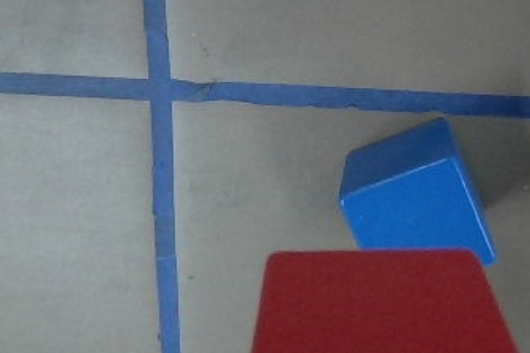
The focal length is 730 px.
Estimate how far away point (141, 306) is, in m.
0.367
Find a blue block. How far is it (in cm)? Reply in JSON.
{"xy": [409, 196], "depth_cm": 28.0}
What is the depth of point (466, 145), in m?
0.324
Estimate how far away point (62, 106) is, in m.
0.336
